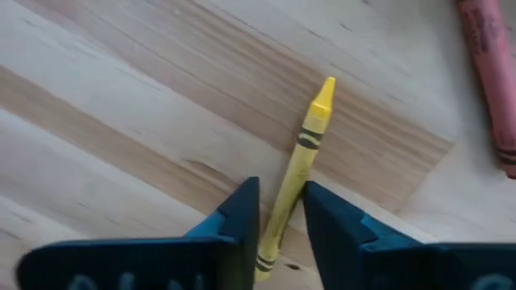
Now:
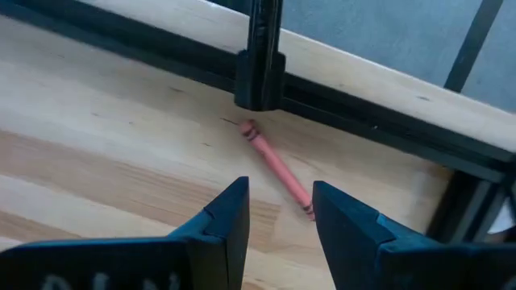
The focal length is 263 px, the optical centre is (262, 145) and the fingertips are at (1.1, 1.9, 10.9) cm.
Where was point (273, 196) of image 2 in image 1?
[448, 126]
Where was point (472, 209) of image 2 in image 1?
out of view
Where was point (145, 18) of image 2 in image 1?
out of view
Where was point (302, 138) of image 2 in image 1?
out of view
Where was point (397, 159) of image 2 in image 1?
out of view
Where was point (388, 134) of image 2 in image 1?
out of view
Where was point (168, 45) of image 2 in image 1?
out of view
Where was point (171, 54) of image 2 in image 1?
out of view
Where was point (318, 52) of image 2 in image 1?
out of view
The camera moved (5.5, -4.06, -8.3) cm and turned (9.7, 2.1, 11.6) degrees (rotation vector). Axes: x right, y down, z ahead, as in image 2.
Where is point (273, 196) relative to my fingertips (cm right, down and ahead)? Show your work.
Match in image 1: (448, 126)
Lens distortion: small
Corrected for the turn = (448, 126) rotated by (-9.7, -2.1, -11.6) degrees = (429, 135)
Shift in x = 429 - 273 = 156 px
Pixels from centre = 429 - 262 = 167 px
Depth = (focal length * move right - pixels from centre * move ahead) / shift = (263 * 5.5 - 167 * (-8.3)) / 156 = (1446.5 - (-1386.1)) / 156 = 2832.6 / 156 = 18.2 cm
Right of the camera = (x - centre x) * depth / focal length = (273 - 262) * 18.2 / 263 = 0.8 cm
Down from the camera = (y - centre y) * depth / focal length = (196 - 145) * 18.2 / 263 = 3.5 cm
Offset = (right, down, depth) - fingertips = (0.8, 3.5, 18.2) - (1.1, 1.9, 10.9) = (-0.3, 1.6, 7.3) cm
Is that point where the fingertips would close? no
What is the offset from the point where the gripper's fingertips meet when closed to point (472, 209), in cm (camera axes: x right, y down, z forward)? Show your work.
Match in image 1: out of view, so can't triangulate
Estimated depth ≈ 16.1 cm
Right of the camera ≈ 13.0 cm
Down from the camera ≈ 4.0 cm
Offset = (right, down, depth) - fingertips = (13.0, 4.0, 16.1) - (1.1, 1.9, 10.9) = (11.9, 2.1, 5.2) cm
Is that point where the fingertips would close? no
